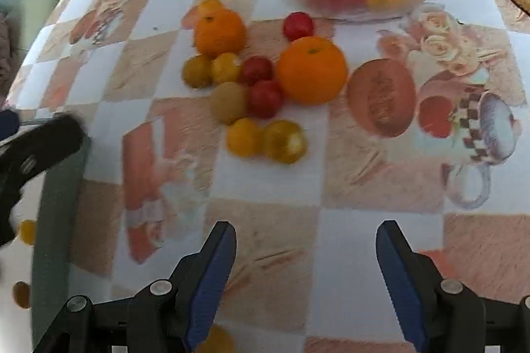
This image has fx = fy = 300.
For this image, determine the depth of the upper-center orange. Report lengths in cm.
14.9
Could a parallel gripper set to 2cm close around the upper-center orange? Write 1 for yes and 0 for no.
0
